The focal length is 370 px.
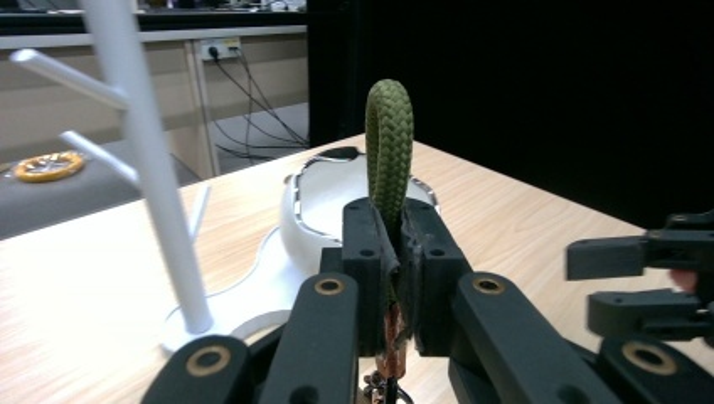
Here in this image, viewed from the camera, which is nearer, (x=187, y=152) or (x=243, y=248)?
(x=243, y=248)

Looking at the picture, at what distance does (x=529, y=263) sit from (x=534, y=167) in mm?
753

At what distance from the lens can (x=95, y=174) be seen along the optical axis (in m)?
1.834

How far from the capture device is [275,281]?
1.062 feet

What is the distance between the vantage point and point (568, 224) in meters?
0.451

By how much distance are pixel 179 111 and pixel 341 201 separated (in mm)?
1494

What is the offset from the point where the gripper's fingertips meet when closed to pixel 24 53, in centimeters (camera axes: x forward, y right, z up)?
(2.3, -13.4, 6.3)

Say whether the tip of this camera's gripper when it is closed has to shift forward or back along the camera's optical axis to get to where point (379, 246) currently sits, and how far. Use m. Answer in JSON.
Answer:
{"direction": "back", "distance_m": 0.031}

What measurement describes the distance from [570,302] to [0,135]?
5.349 feet

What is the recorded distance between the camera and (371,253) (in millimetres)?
80

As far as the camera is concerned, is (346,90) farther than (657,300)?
Yes

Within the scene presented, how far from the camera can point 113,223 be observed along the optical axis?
415mm

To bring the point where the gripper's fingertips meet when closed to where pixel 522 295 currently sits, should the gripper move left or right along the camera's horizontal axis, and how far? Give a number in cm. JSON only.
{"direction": "right", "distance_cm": 2.1}

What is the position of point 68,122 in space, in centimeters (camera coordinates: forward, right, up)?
(130.2, -103.8, 28.9)

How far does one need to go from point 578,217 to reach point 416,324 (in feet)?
1.536

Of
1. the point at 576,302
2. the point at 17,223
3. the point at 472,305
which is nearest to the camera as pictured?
the point at 472,305

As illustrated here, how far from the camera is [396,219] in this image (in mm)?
104

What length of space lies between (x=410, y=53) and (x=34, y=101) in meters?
1.271

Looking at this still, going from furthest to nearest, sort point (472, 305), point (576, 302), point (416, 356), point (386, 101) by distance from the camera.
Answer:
1. point (576, 302)
2. point (416, 356)
3. point (386, 101)
4. point (472, 305)

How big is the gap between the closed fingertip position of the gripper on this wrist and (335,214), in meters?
0.240

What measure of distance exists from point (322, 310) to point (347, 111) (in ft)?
4.865

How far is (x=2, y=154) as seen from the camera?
1207 mm

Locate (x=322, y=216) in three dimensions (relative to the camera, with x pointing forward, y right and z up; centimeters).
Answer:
(33.9, -3.2, -1.3)

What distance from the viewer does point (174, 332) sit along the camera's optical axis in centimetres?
27.4

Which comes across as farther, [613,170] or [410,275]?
[613,170]

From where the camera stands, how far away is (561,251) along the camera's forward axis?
1.325 ft

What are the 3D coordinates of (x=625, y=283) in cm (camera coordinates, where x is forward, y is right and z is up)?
(35.8, 26.5, -8.0)
